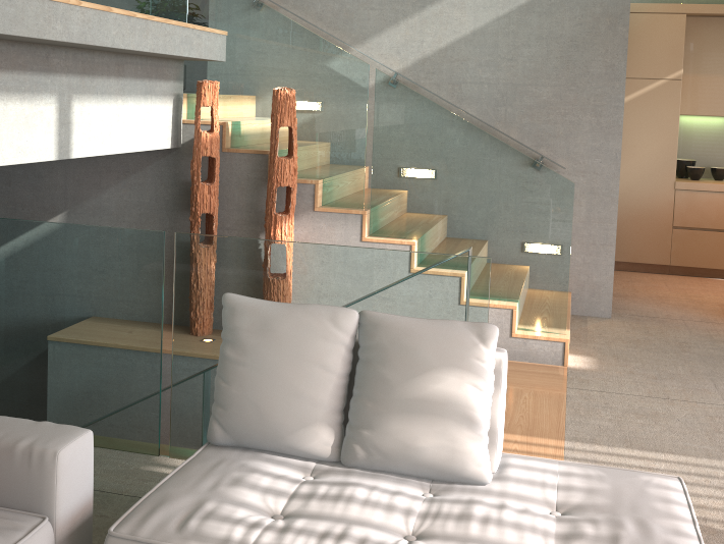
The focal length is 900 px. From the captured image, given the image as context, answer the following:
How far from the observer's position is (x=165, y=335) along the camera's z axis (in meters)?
5.87

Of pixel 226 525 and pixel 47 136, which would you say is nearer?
pixel 226 525

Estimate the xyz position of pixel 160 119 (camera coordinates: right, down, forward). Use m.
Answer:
(-1.26, -0.95, 5.56)

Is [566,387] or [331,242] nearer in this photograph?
[566,387]

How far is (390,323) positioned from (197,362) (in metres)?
1.20

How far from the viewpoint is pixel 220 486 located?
109 inches

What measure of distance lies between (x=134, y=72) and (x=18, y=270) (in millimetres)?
1651

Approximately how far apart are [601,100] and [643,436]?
2.97 meters

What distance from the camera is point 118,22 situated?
14.3 ft

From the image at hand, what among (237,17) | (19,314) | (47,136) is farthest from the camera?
(237,17)

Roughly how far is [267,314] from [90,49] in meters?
2.33

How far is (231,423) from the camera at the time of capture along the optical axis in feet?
10.0

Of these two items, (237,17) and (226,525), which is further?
(237,17)

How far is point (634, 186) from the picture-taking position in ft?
28.2

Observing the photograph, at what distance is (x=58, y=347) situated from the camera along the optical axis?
4.03m

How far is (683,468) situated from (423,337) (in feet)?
5.97

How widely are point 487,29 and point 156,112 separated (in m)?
2.66

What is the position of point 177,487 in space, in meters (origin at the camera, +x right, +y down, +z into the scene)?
(-0.55, 0.63, 2.76)

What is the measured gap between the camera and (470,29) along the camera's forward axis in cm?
670

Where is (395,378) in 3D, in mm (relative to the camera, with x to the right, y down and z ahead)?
(107, 335, 2934)

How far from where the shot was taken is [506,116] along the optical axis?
676 cm

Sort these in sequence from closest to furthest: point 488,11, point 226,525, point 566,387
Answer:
point 226,525 < point 566,387 < point 488,11

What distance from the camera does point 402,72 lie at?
689 cm
